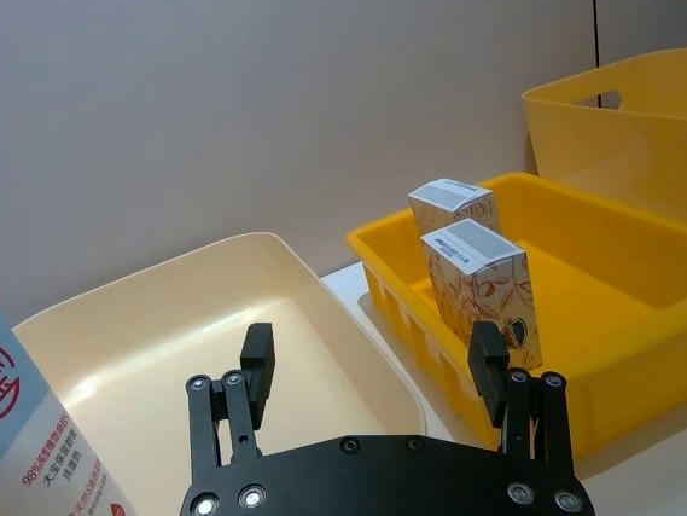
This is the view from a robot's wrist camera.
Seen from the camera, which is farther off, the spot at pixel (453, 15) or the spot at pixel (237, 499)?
Probably the spot at pixel (453, 15).
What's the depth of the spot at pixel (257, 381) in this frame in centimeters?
I'd say 16.6 cm.
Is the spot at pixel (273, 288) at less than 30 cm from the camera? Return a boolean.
False
